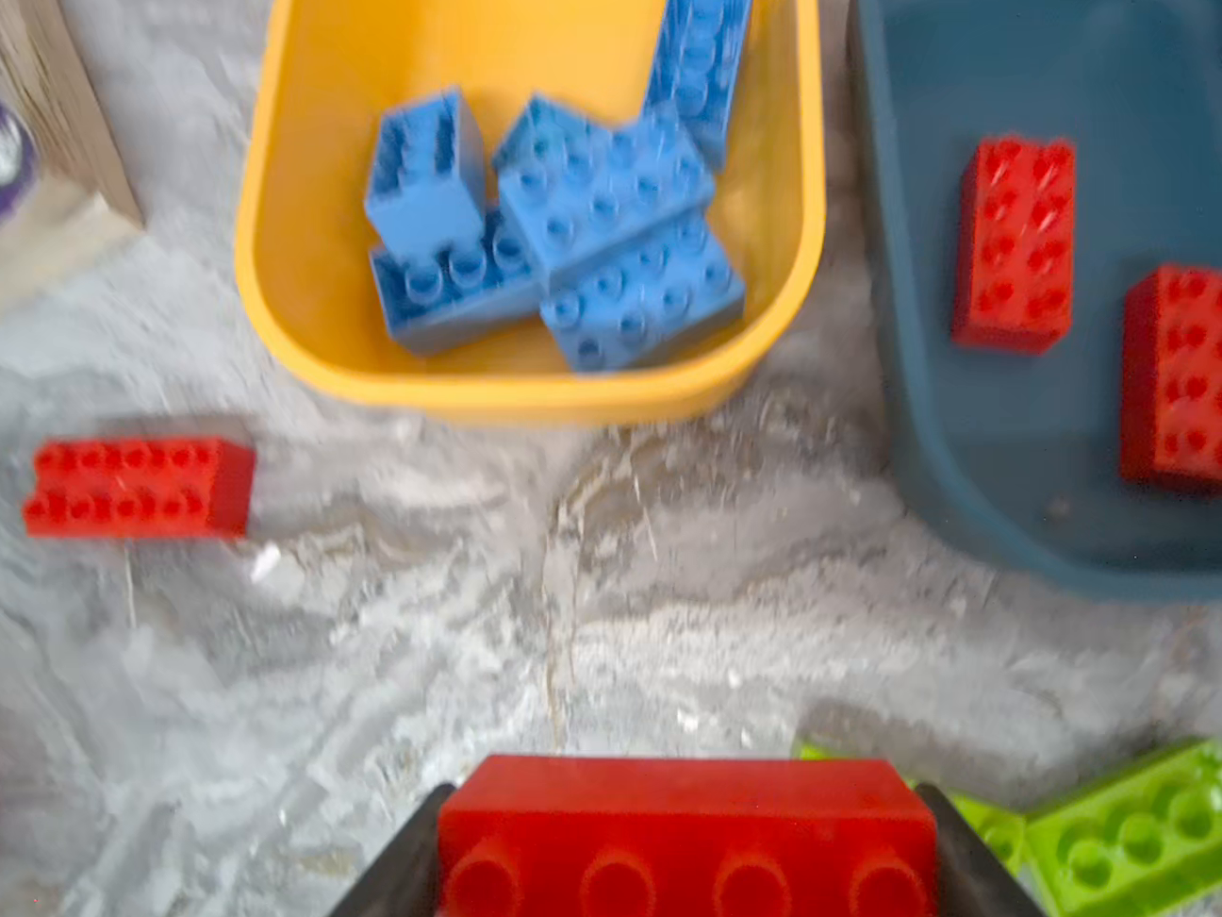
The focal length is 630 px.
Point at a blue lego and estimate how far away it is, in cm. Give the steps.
Pixel: (668, 291)
Opposite edges: (561, 349), (727, 260)
Span in the image = sqrt((727 - 561)^2 + (349 - 260)^2) = 188 px
Physical span: about 6.2 cm
Distance = focal length * physical span / span in the image = 630 * 6.2 / 188 = 20.8 cm
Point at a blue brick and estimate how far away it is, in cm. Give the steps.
Pixel: (712, 0)
Opposite edges: (653, 62), (737, 76)
Span in the image = sqrt((737 - 653)^2 + (76 - 62)^2) = 85 px
Physical span: about 3.1 cm
Distance = focal length * physical span / span in the image = 630 * 3.1 / 85 = 23.0 cm
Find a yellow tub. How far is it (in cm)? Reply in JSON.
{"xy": [504, 0], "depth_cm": 26.6}
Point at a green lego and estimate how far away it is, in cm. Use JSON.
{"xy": [1158, 833], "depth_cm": 17.8}
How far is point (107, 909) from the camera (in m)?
0.202
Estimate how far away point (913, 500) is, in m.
0.201
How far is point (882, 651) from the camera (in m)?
0.205
